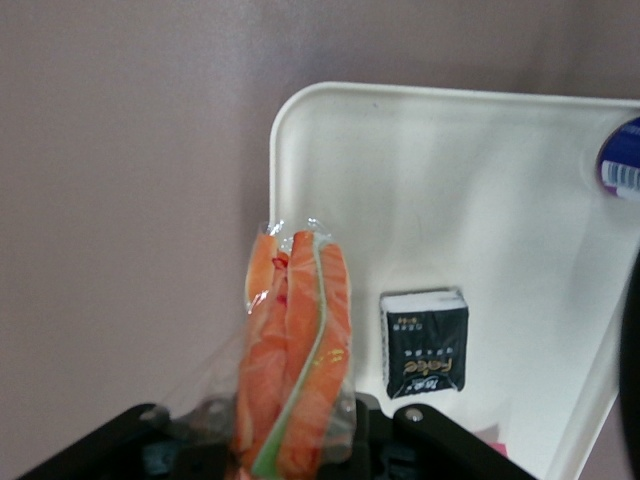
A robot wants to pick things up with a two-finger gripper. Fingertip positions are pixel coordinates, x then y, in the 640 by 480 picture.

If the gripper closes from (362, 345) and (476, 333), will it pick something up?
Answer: Yes

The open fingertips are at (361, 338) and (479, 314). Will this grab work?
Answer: Yes

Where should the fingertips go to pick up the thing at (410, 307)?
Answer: [[367, 343], [472, 333]]

